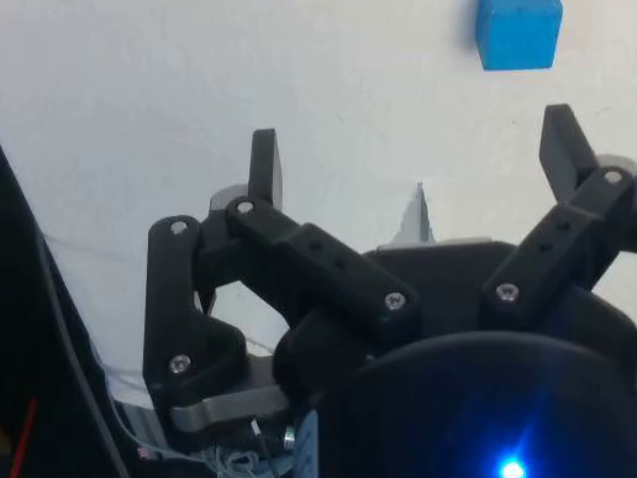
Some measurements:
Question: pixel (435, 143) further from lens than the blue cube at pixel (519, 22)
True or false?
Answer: true

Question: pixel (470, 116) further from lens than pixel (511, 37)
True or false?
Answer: true

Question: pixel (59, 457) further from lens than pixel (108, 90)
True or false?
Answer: true

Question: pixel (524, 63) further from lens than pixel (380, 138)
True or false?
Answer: false

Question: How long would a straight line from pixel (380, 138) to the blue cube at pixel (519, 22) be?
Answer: 17.2 cm

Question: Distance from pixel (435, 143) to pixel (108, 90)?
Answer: 28.4 cm

